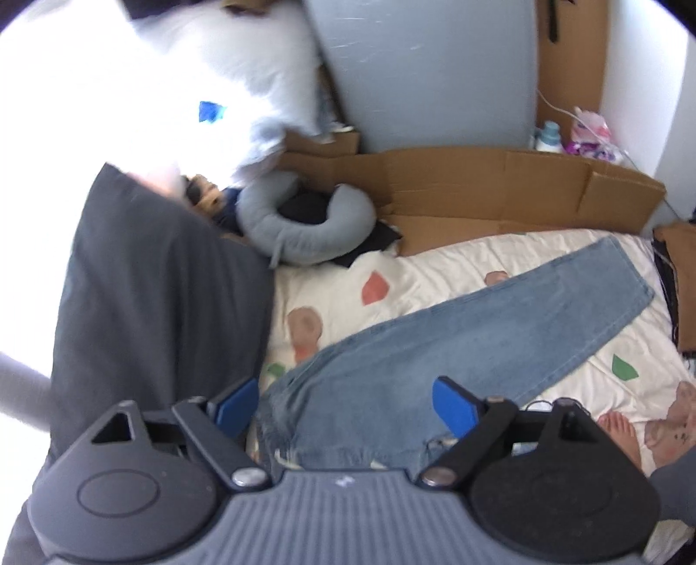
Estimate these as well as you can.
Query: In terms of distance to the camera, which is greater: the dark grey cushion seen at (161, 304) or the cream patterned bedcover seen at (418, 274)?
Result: The cream patterned bedcover
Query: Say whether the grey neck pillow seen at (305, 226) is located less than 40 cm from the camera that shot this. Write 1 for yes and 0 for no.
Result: 0
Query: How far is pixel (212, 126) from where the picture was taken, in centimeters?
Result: About 60.0 cm
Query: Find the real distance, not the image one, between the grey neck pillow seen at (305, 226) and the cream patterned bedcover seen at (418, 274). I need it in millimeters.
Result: About 261 mm
